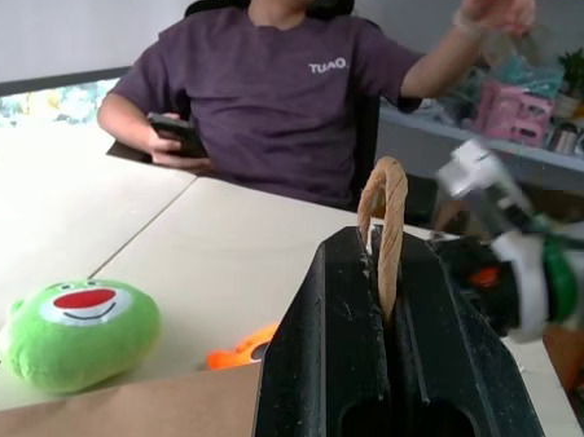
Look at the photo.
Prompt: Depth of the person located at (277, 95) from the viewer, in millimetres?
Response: About 1023 mm.

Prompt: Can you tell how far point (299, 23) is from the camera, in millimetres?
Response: I'd estimate 1076 mm.

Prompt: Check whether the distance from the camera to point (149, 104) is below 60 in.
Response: Yes

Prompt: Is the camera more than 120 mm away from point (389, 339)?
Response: No

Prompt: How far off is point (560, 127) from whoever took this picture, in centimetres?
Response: 148.5 cm or so.

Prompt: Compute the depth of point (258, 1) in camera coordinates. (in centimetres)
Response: 104.6 cm, roughly.

